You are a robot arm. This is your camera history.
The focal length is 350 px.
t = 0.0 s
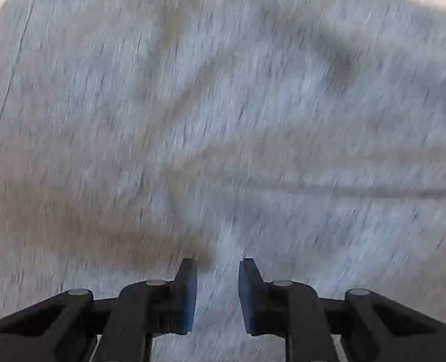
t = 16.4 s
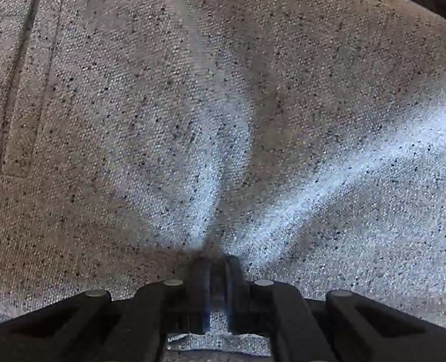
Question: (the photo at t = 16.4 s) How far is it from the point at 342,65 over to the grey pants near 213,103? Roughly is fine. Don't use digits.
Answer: two inches

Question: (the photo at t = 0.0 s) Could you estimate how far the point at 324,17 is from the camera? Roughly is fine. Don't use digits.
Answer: eight inches

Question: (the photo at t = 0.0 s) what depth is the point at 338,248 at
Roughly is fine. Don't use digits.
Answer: six inches

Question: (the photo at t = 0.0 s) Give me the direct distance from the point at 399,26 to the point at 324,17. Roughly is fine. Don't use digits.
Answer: two inches

